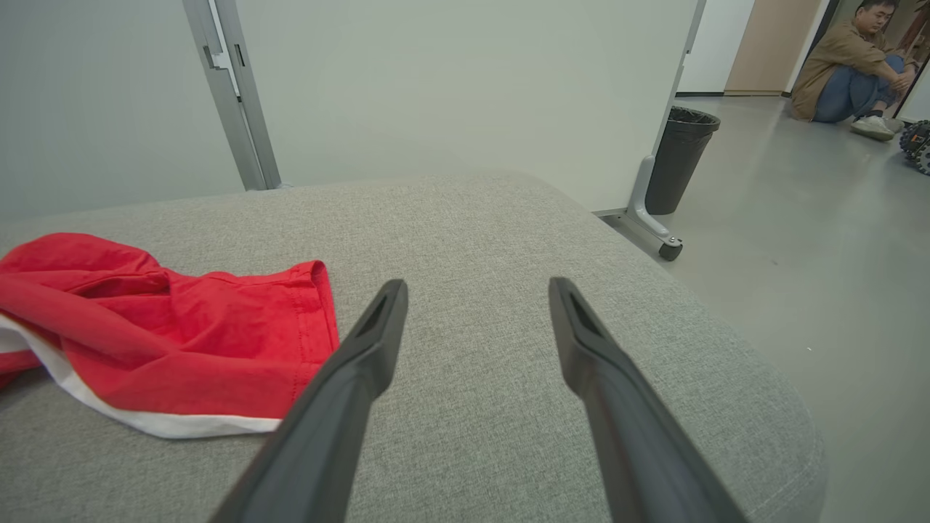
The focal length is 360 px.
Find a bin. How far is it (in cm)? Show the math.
Location: (678, 155)
Edge pixels: (663, 214), (697, 111)
Span in the image = sqrt((697 - 663)**2 + (214 - 111)**2) = 108 px
Actual span ~ 33.6 cm
Depth = focal length * actual span / span in the image = 360 * 33.6 / 108 = 112.0 cm
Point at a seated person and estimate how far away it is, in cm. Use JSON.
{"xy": [847, 66], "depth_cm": 217.2}
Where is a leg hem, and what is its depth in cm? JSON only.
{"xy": [312, 319], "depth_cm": 23.9}
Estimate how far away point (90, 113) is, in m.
0.56
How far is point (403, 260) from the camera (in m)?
0.30
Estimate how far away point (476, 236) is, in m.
0.34
